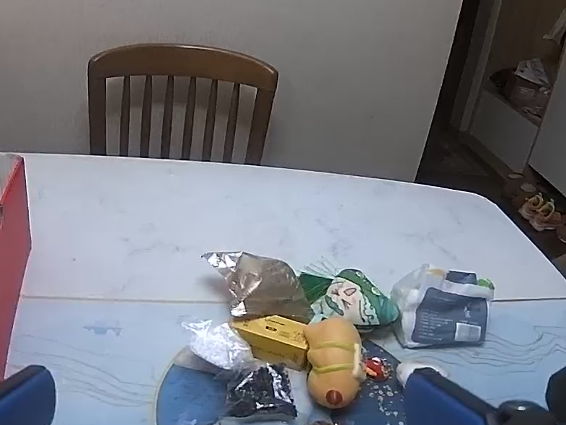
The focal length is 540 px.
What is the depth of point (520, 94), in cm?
268.6
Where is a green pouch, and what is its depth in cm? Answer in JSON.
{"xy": [350, 299], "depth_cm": 50.8}
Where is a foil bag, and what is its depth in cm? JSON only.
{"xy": [263, 286], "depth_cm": 49.5}
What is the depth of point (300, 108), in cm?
145.2
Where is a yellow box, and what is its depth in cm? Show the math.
Location: (272, 337)
Edge pixels: (232, 329), (309, 348)
Size in the image = √((309 − 232)² + (348 − 329)²) = 79 px
Physical size ≈ 6.8 cm
Distance from the camera = focal length × physical size / size in the image = 540 × 6.8 / 79 = 46.5 cm
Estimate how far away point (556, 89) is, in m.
2.347
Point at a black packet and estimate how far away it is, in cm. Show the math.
Location: (261, 390)
Edge pixels: (226, 392), (291, 392)
Size in the image = 291 − 226 = 65 px
Physical size ≈ 5.3 cm
Distance from the camera = focal length × physical size / size in the image = 540 × 5.3 / 65 = 44.0 cm
